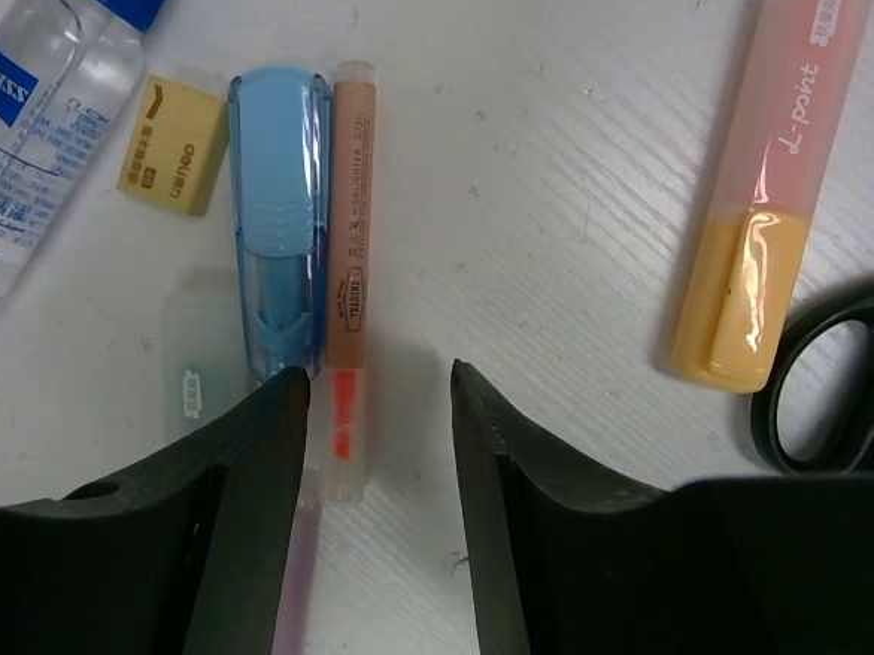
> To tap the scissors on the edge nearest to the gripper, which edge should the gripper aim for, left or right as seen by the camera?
left
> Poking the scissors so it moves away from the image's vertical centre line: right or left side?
left
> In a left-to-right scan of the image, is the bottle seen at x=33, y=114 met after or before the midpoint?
before
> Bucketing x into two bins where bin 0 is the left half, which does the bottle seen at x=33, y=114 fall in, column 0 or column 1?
column 0
